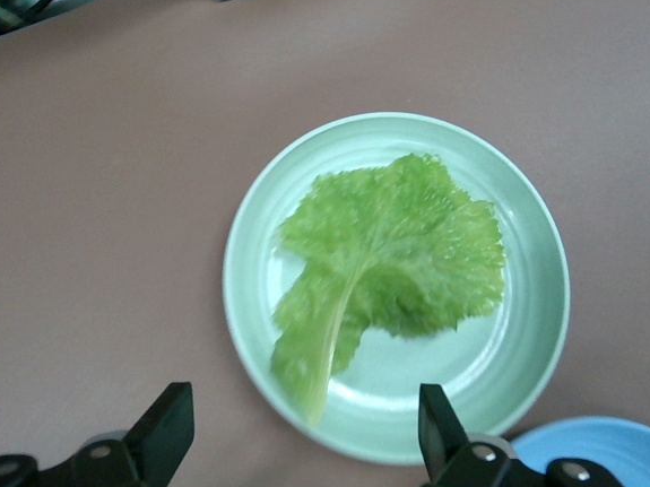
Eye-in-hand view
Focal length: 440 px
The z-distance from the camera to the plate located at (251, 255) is 24.8 cm.
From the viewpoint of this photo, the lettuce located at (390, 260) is 24.2 cm away.
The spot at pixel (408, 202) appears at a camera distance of 25.9 cm.
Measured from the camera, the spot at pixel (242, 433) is 24.3 cm away.
